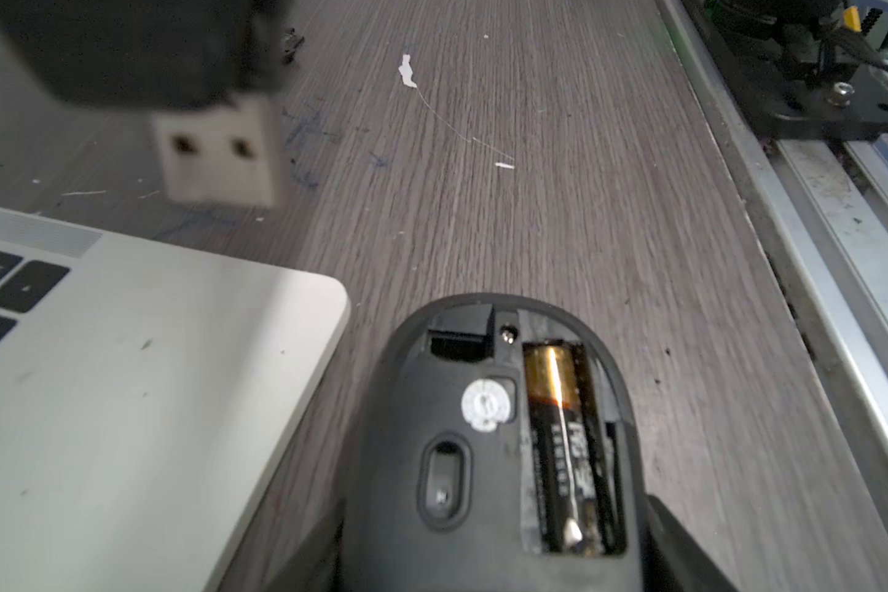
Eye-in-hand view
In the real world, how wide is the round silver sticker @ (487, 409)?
1.0 centimeters
